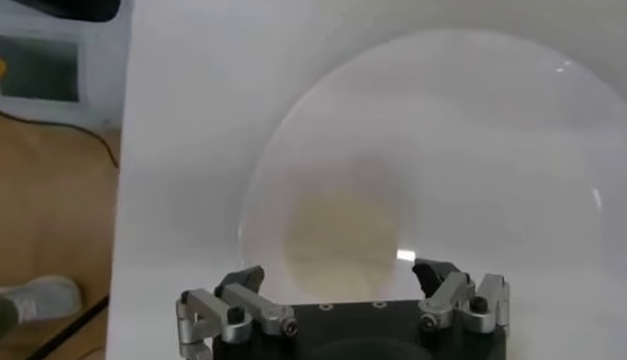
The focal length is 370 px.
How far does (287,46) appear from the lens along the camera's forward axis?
10.54 inches

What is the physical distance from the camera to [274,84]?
0.27m

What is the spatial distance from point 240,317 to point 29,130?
1051 mm

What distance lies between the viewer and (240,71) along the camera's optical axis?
26.6cm

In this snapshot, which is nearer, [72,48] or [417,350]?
[417,350]

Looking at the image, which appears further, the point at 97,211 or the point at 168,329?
the point at 97,211

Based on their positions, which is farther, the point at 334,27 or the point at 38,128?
the point at 38,128

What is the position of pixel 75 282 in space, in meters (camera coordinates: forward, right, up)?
(0.948, -0.610, -0.262)

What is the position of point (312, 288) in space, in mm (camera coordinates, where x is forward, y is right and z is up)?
(267, -1, -79)

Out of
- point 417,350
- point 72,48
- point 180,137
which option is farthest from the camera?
point 72,48

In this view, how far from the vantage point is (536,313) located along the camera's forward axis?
0.27 metres

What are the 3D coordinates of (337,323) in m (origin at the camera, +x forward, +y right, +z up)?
(0.149, 0.010, -0.058)

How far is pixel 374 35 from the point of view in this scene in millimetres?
271

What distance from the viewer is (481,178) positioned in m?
0.27

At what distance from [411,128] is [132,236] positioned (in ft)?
0.70

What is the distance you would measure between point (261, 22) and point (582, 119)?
0.24m

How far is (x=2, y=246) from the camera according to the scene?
36.93 inches

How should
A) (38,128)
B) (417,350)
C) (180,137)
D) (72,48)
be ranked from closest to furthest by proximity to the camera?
(417,350) → (180,137) → (72,48) → (38,128)

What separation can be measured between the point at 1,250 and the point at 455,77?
1146mm

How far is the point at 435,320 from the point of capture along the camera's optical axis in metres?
0.14

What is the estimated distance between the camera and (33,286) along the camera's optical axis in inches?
35.02

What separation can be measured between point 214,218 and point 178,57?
0.12 meters

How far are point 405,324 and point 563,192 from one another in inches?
8.00
